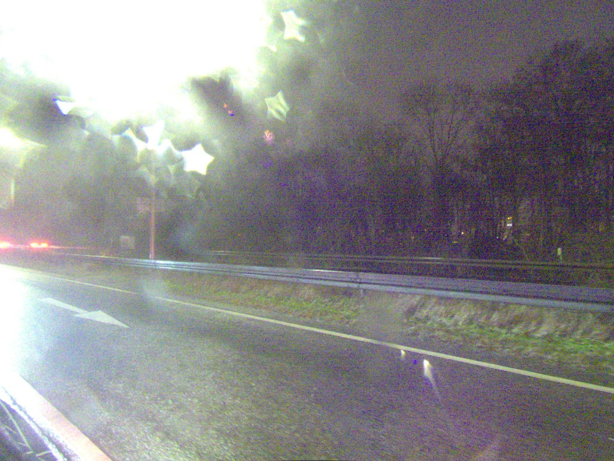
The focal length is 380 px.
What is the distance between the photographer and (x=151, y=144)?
13294 mm

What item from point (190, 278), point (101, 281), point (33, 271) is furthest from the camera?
point (33, 271)

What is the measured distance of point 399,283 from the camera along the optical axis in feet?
21.6

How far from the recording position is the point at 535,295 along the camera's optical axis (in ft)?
16.9

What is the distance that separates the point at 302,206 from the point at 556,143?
4265 centimetres

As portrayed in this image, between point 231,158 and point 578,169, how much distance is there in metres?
29.9

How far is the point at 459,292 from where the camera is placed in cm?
580

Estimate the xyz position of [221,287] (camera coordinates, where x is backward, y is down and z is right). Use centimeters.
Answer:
(-972, 141, -214)

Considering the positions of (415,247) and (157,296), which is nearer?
(157,296)

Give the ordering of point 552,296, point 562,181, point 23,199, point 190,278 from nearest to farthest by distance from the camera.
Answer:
point 552,296 → point 190,278 → point 562,181 → point 23,199

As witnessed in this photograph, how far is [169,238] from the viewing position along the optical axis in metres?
49.3

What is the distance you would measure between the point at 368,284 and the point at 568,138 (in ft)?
86.2

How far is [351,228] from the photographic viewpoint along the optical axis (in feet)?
80.0

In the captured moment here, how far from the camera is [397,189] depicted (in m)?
24.8

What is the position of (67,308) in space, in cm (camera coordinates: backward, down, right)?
(-816, 158, -501)

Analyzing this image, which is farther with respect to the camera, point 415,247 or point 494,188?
point 494,188

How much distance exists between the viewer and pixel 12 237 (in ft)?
112

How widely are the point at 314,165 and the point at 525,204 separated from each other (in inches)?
791

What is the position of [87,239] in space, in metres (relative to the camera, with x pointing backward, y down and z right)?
(-57.23, 1.34, -32.32)

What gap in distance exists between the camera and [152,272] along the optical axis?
43.1 feet

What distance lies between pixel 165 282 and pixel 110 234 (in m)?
39.2

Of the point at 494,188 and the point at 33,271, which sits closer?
the point at 33,271

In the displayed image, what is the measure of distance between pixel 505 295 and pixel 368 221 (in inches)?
791
